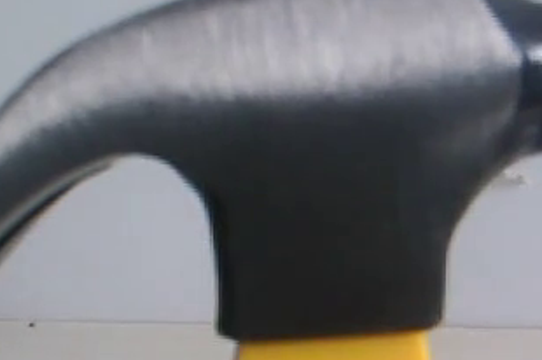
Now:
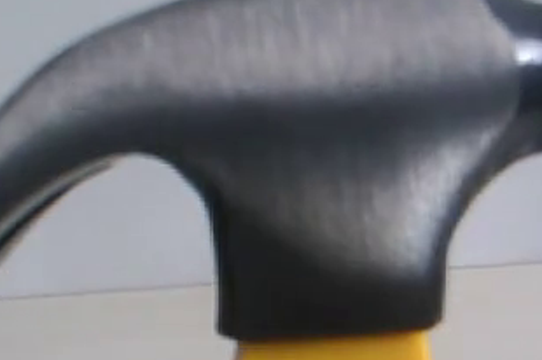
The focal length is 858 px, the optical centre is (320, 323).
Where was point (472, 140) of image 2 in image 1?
moved
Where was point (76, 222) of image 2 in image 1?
hidden
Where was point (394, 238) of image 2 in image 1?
moved
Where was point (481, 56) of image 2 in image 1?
moved
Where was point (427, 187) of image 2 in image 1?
moved
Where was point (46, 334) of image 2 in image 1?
hidden
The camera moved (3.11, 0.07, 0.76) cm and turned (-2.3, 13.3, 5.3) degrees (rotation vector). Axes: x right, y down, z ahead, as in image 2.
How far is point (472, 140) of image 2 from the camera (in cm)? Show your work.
In image 1: it moved, so can't triangulate
Depth ≈ 8.4 cm
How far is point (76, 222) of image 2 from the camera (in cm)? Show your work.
In image 1: hidden, so can't triangulate
Depth ≈ 57.0 cm
